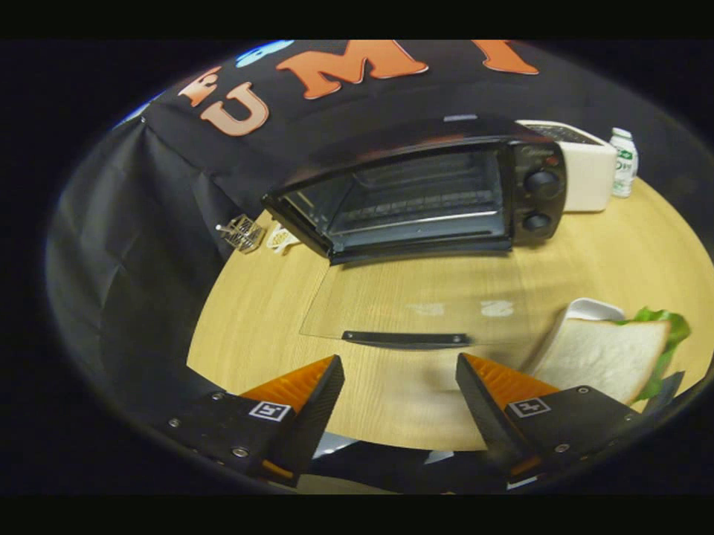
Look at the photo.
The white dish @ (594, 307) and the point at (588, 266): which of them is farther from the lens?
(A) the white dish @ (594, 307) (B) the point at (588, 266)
B
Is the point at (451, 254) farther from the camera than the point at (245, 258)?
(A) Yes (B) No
B
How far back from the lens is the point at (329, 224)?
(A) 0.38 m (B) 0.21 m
A
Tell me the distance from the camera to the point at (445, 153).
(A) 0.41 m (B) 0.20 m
B
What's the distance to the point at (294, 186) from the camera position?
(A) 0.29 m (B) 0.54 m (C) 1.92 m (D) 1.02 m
A
